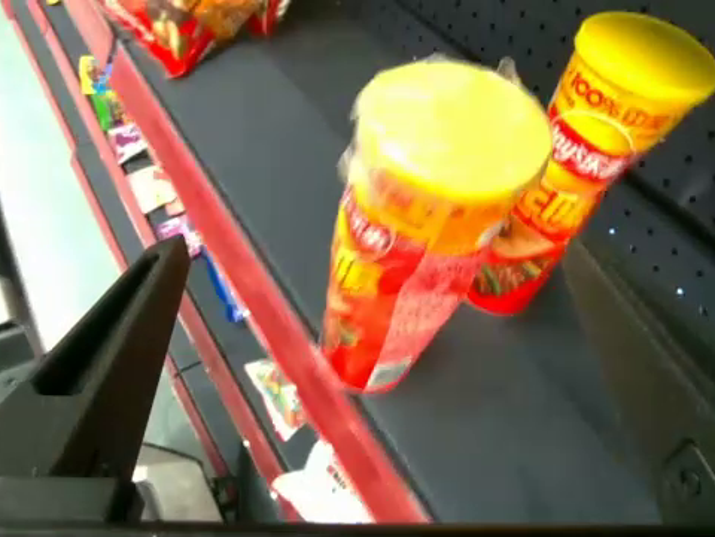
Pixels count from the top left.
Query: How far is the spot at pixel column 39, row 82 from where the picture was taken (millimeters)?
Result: 1713 mm
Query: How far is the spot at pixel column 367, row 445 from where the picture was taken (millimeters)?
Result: 319 mm
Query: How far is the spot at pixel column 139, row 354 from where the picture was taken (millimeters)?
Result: 90 mm
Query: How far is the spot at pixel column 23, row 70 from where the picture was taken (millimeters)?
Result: 1730 mm
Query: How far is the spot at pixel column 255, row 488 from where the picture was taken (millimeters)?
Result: 976 mm
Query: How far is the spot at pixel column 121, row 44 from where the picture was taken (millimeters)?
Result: 545 mm
